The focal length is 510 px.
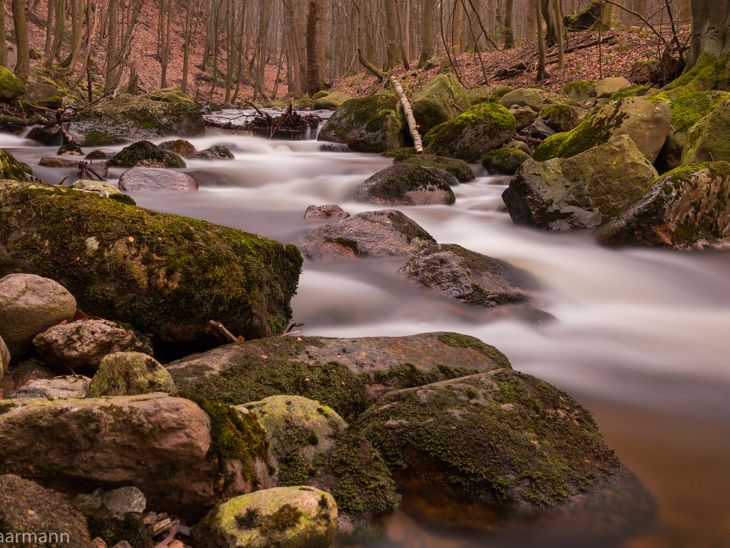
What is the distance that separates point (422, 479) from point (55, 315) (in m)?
1.99

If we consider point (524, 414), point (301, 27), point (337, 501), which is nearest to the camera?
point (337, 501)

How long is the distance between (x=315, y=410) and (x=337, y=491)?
38 cm

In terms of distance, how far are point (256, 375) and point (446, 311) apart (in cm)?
259

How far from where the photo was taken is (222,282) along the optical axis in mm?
3134

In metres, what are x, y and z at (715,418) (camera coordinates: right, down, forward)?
(2.26, 0.93, 3.30)

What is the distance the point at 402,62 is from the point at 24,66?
1802 cm

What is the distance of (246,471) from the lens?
5.71ft

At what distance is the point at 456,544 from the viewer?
2.00m

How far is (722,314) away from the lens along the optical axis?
5377 mm

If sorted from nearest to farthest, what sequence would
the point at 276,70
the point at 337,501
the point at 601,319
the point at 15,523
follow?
the point at 15,523 < the point at 337,501 < the point at 601,319 < the point at 276,70

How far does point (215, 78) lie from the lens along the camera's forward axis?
31594mm

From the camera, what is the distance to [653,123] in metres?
8.29

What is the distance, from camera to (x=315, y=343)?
310 centimetres

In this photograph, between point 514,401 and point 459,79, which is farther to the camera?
point 459,79

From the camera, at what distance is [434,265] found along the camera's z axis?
17.4 ft

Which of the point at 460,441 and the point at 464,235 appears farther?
the point at 464,235

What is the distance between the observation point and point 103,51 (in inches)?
1379

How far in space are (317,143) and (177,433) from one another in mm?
12883

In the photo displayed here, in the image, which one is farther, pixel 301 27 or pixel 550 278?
pixel 301 27

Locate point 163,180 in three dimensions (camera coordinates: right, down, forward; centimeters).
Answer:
(-334, -155, 838)

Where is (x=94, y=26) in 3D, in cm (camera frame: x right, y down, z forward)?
(-1872, -1712, 3493)

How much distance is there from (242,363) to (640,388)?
280 centimetres
